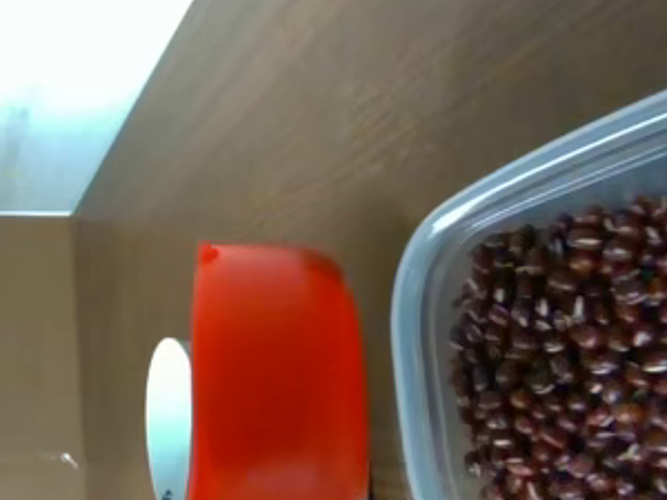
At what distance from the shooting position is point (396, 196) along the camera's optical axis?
0.377 m

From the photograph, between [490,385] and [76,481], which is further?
[76,481]

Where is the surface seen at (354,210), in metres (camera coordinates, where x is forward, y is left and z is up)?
(0.412, -0.010, 0.022)

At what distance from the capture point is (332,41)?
1.439 feet

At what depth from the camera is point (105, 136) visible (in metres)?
0.932

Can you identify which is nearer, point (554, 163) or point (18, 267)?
point (554, 163)

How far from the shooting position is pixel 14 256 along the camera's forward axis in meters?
1.164

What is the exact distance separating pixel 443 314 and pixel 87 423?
3.256 feet

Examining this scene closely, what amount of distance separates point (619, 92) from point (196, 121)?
445 millimetres

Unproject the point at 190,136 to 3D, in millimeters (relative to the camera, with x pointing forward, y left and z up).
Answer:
(661, 133, 105)

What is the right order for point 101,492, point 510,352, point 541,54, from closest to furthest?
point 510,352
point 541,54
point 101,492

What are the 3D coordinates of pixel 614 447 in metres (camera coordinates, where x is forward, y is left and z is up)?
(0.198, -0.071, -0.051)

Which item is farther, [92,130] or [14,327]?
[14,327]

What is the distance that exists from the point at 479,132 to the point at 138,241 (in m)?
0.572

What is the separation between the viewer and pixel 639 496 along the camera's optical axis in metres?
0.191

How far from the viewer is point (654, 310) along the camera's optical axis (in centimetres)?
19.4

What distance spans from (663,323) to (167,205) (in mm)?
588

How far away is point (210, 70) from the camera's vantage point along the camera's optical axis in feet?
2.044

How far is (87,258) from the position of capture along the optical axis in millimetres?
1097

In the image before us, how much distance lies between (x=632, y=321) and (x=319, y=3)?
31.9 centimetres

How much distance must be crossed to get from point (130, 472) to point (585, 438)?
753mm

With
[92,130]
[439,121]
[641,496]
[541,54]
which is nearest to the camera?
[641,496]

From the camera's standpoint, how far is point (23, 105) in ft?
2.681
